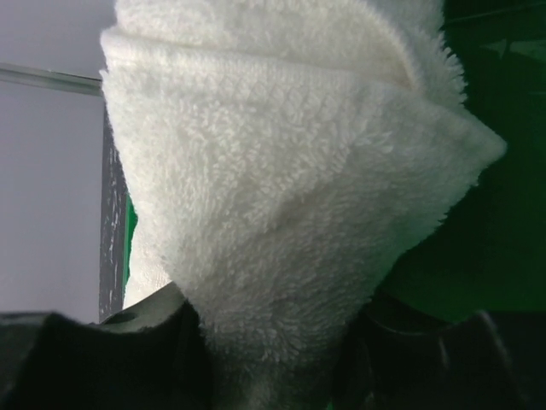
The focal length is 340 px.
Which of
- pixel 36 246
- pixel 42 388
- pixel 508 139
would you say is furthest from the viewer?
pixel 36 246

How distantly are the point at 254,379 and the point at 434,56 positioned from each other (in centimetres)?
8.6

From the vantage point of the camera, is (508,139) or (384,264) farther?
(508,139)

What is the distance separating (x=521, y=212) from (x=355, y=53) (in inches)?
3.28

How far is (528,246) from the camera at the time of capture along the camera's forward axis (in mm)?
107

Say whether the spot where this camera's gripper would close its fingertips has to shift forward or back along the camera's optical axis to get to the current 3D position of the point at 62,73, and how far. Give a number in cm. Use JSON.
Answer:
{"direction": "forward", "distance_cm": 47.0}

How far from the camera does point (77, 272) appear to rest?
0.724 m

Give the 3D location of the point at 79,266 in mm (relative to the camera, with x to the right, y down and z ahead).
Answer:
(-430, 127, 725)

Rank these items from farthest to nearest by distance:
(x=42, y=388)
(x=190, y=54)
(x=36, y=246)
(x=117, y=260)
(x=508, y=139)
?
(x=36, y=246) → (x=117, y=260) → (x=508, y=139) → (x=190, y=54) → (x=42, y=388)

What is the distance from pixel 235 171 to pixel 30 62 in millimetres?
703

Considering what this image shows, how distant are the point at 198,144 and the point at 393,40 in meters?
0.045

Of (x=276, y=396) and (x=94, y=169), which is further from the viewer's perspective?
(x=94, y=169)

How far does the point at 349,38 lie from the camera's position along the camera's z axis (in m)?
0.067

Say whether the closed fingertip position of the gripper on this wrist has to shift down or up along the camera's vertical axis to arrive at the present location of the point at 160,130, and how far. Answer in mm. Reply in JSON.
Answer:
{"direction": "up", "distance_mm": 35}

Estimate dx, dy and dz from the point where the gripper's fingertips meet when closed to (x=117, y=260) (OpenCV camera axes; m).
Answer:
(-0.278, 0.071, 0.434)

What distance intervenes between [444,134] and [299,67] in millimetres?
32

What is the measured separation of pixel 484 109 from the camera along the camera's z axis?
0.379ft

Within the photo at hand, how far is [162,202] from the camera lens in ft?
0.239

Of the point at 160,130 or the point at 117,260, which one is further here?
the point at 117,260

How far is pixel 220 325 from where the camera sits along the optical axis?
7.8 cm

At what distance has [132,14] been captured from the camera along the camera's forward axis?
0.068 metres

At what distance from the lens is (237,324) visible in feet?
0.249

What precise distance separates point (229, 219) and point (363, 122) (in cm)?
3.2

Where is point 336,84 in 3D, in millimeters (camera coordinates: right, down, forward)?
(11, -23, 61)

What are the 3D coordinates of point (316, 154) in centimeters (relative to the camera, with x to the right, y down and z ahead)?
(0.7, -1.0, 6.3)

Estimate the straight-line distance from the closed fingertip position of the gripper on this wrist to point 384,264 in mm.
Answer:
75

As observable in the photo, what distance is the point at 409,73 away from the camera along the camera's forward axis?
0.068 metres
